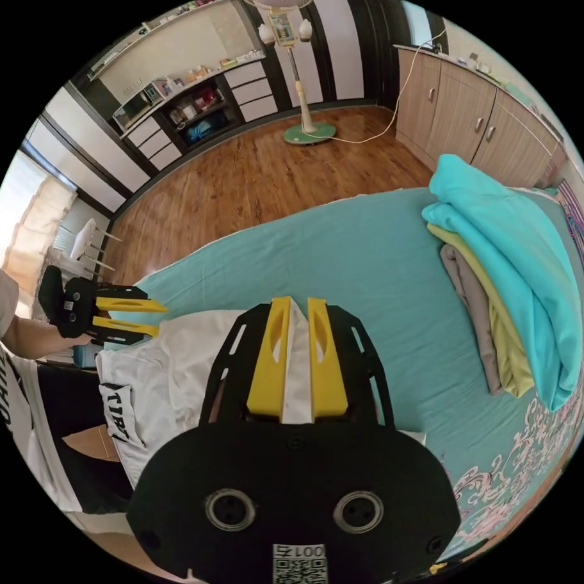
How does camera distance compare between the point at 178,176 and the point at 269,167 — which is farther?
the point at 178,176

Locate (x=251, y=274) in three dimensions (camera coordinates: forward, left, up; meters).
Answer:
(0.298, 0.068, 0.030)

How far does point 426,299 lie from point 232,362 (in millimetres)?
279

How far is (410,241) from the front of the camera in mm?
259

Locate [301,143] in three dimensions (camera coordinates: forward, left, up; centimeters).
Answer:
(127.0, -7.8, 130.0)

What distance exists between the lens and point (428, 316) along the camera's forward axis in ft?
0.721

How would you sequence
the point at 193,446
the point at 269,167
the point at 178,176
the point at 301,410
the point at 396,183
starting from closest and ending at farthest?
the point at 193,446 < the point at 301,410 < the point at 396,183 < the point at 269,167 < the point at 178,176

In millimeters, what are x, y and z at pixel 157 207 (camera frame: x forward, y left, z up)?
(1584, 1534, 985)

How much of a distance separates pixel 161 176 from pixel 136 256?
1.322 meters

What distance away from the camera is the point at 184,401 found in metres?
0.236

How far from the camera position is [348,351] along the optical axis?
7.8 cm

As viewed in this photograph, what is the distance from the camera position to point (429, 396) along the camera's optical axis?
0.606ft

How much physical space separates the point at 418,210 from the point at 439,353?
10.12 inches

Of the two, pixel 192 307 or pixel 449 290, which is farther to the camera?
pixel 192 307

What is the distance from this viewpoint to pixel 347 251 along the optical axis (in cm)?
27.5

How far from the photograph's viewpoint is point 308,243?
0.294m

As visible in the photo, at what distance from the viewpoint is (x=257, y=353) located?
77mm

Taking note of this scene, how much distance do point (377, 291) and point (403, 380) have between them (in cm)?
13.3

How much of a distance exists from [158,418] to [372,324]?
0.419 metres

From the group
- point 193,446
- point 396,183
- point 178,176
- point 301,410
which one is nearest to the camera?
point 193,446

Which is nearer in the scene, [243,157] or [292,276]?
[292,276]

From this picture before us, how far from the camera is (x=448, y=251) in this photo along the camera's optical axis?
0.216 meters

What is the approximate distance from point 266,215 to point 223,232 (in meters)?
0.315
